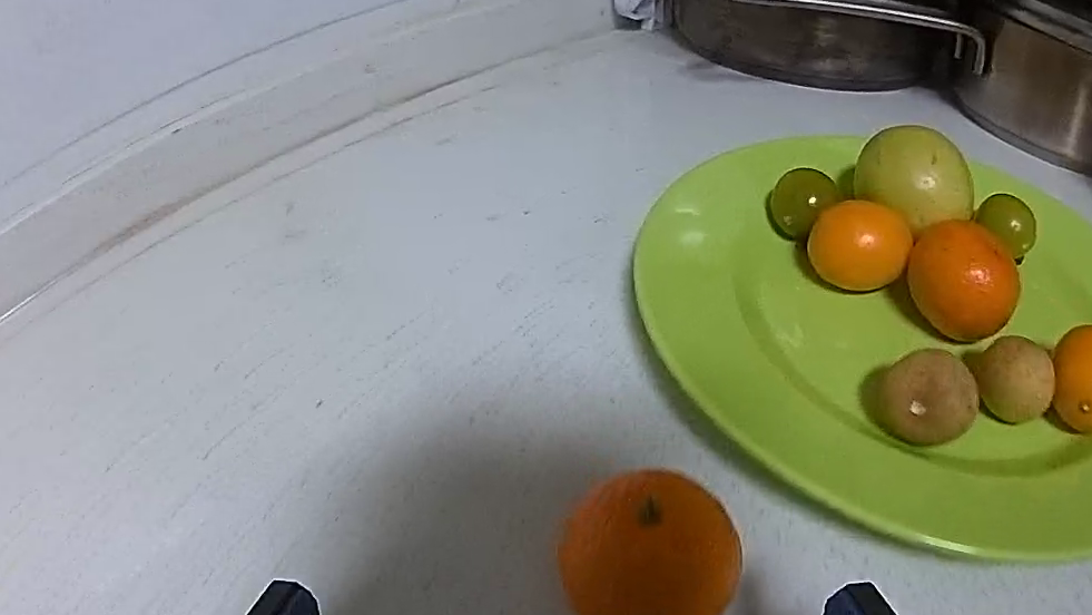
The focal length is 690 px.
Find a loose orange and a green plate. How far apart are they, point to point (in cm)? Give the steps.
Loose orange: pixel (649, 555), depth ≈ 13.5 cm
Green plate: pixel (758, 360), depth ≈ 19.8 cm
Difference in the image plane ≈ 5.9 cm
Depth difference = 19.8 - 13.5 = 6.3 cm
Total distance = sqrt(difference in the image plane^2 + depth difference^2) = sqrt(5.9^2 + 6.3^2) = 8.6 cm
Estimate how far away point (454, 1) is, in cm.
38.6
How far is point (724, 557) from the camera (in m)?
0.143
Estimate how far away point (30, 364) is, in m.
0.245
